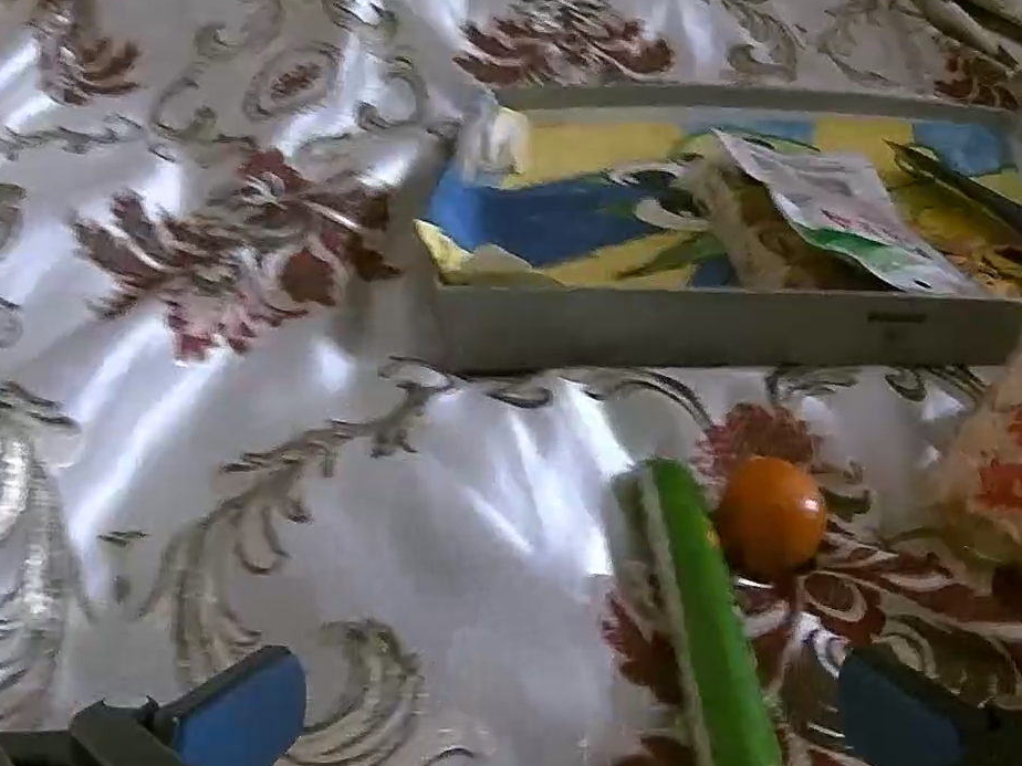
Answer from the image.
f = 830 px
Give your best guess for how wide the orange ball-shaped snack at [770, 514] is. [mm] roughly 34mm
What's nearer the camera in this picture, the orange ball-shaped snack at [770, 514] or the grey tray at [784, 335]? the orange ball-shaped snack
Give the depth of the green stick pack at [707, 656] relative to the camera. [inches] roughly 7.5in
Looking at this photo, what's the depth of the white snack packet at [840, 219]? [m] roughly 0.310m
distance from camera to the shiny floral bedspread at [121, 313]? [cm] roughly 24.9cm
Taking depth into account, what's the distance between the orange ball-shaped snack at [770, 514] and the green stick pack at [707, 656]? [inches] roughly 2.2in
